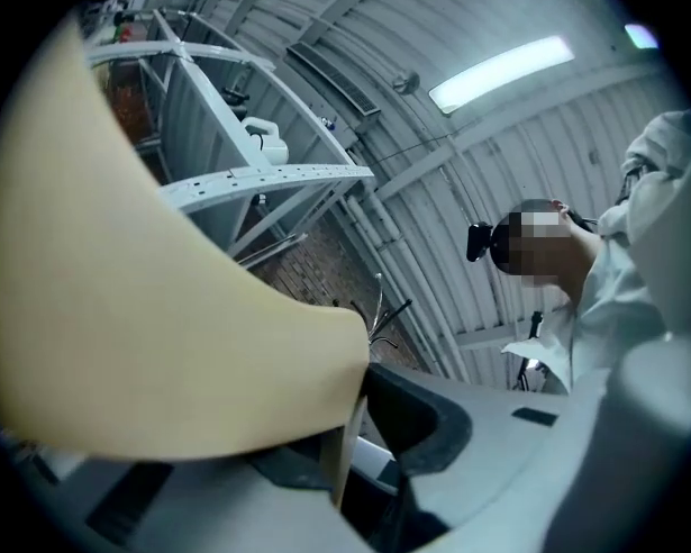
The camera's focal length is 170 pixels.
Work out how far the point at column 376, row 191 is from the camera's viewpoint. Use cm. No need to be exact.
138
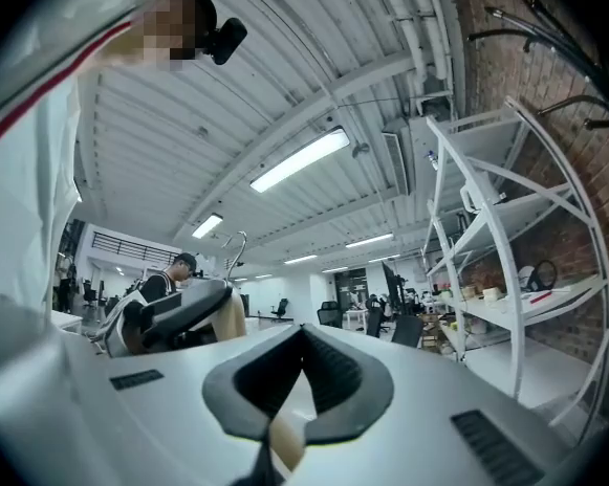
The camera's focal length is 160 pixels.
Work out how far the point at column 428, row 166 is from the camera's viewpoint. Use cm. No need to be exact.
155
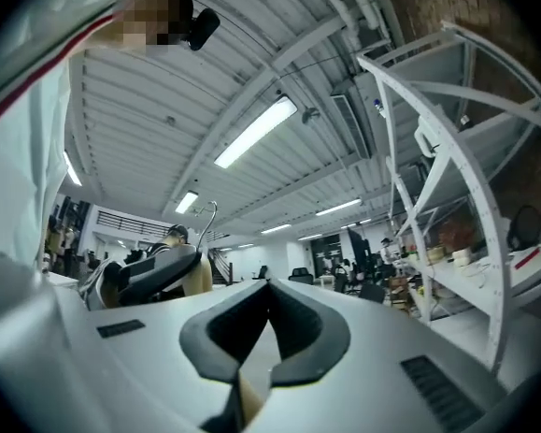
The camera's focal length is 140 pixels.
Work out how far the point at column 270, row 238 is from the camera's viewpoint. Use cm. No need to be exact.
455
